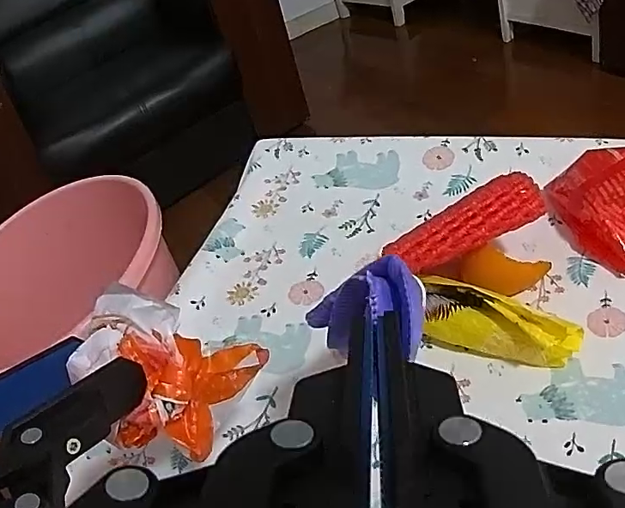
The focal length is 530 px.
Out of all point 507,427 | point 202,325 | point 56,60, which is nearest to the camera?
point 507,427

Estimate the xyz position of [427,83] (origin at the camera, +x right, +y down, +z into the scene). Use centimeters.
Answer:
(34.7, -51.6, 152.1)

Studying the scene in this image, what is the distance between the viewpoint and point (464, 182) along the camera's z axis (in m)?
0.36

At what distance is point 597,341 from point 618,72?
1.36 meters

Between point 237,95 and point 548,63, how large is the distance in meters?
0.94

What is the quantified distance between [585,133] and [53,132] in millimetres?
1284

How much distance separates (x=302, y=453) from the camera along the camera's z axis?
79mm

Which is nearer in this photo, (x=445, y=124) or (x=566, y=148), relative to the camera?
(x=566, y=148)

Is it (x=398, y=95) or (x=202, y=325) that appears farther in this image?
(x=398, y=95)

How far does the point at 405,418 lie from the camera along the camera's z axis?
0.284 ft

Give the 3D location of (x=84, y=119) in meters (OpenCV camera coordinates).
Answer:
(-0.546, -0.301, 1.140)

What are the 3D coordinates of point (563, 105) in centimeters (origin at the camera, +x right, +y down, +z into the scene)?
(66.2, -38.8, 124.7)

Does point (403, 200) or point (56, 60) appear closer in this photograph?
point (403, 200)

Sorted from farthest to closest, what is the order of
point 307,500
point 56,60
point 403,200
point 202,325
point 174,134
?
point 56,60 > point 174,134 > point 403,200 > point 202,325 > point 307,500

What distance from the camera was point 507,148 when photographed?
1.177 feet

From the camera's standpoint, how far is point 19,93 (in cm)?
133.5

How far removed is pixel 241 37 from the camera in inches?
48.61

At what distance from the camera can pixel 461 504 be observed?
0.07 meters

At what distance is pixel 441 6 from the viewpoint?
2.00 meters

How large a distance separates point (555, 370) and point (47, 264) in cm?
44.3

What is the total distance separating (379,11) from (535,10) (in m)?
0.88

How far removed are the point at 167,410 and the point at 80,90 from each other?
136.5 cm

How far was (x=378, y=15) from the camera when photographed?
2110 millimetres
